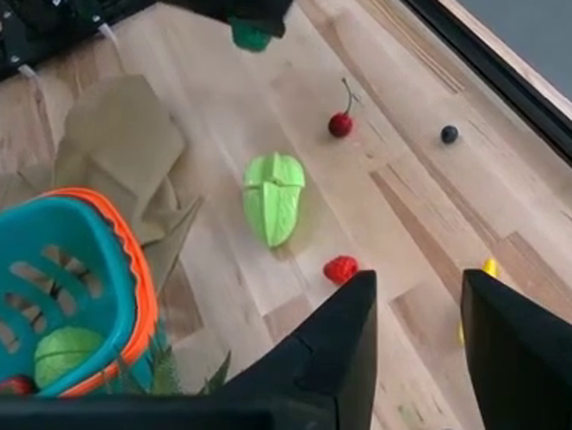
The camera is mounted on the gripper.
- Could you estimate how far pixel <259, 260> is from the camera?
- approximately 43cm
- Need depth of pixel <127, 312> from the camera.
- approximately 34cm
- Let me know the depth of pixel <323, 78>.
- approximately 51cm
